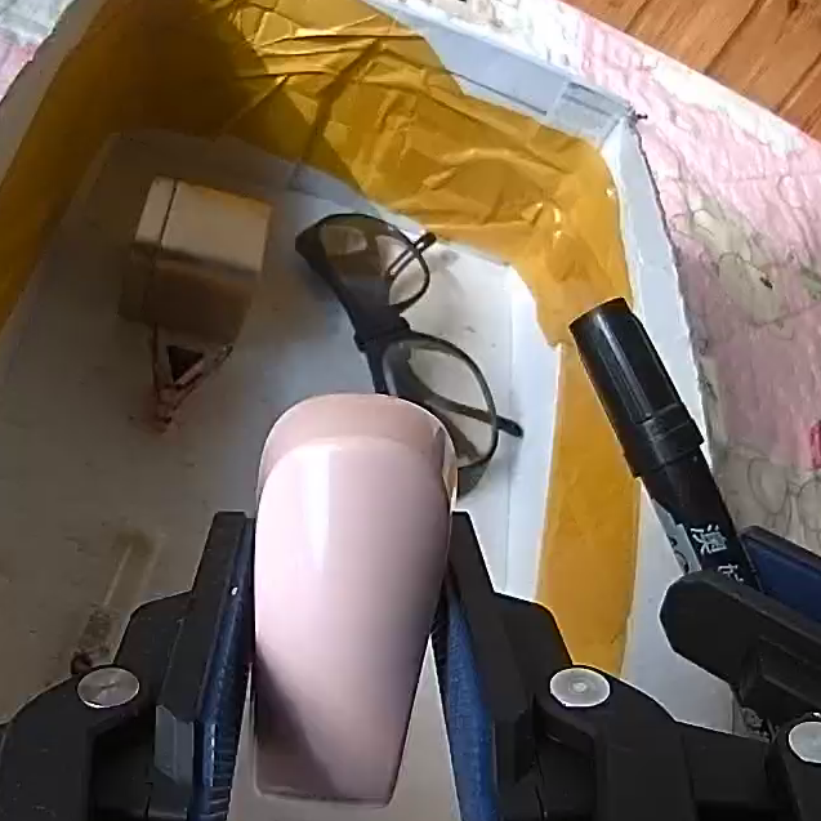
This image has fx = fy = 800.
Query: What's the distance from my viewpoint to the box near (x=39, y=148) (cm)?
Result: Approximately 25.8 centimetres
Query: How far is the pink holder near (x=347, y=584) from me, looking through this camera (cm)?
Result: Approximately 8.8 centimetres
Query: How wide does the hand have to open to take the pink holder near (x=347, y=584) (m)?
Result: Approximately 0.022 metres
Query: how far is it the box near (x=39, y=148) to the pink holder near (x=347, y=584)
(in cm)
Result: Approximately 21.9 centimetres
